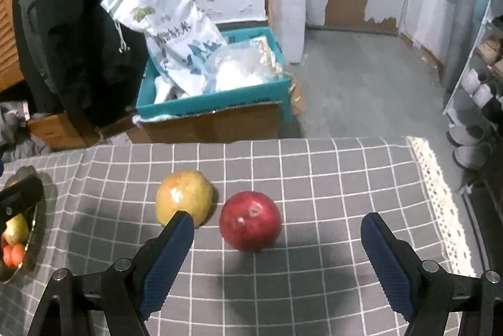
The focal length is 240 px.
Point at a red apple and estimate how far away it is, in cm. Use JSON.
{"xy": [250, 226], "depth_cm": 24.8}
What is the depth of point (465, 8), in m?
0.80
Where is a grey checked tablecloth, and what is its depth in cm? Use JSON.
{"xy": [288, 311], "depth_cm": 23.7}
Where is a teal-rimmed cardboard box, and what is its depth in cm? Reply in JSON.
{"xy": [213, 117], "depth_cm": 53.0}
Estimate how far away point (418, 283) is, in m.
0.06
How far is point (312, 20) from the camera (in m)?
1.46
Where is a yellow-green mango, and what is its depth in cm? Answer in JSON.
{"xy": [184, 198], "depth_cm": 26.0}
